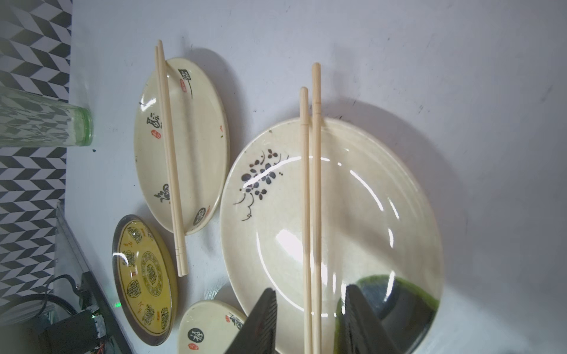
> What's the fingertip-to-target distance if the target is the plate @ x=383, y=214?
6.0 cm.
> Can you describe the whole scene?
Several patterned dishes sit on a pale surface, with a pair of light wooden sticks lying across each of two of them. A clear greenish glass lies at the left, beside a black, white and grey geometric pattern. Dark gripper fingers reach in from the bottom edge.
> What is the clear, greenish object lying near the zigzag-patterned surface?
It looks like a drinking glass.
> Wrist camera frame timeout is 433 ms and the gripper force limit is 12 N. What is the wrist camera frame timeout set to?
433 ms
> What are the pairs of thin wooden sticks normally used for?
Picking up and eating food.
